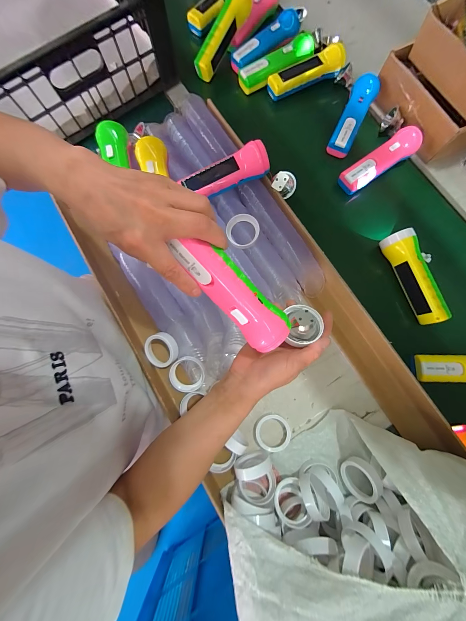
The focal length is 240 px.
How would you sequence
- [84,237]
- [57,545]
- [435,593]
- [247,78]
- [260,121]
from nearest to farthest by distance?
[57,545], [435,593], [84,237], [247,78], [260,121]

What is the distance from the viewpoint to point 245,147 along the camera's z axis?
378 mm

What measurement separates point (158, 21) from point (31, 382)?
583 millimetres

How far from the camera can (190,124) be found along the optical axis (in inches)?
17.66

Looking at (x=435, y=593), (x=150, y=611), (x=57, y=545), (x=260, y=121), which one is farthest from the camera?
(x=150, y=611)

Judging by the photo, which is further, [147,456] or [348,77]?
[348,77]

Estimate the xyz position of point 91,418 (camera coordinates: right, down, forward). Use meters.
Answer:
(-0.141, 0.108, 0.239)

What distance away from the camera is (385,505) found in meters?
0.321

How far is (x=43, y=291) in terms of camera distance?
258 mm

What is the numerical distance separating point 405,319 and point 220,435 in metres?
0.400

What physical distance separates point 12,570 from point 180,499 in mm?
161

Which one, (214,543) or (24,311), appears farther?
(214,543)

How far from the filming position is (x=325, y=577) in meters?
0.251

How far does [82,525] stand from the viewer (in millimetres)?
210

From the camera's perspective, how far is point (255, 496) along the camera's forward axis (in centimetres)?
35.1

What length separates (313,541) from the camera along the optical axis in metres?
0.290

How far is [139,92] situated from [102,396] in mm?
591

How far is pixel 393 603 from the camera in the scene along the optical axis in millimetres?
224

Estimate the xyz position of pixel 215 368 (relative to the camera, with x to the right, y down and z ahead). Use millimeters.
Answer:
(-30, 98, 400)

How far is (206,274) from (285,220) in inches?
9.20

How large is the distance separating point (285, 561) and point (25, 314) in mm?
378

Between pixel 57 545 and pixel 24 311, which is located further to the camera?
pixel 24 311

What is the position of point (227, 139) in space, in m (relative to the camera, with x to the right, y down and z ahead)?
(-0.010, -0.312, 0.438)
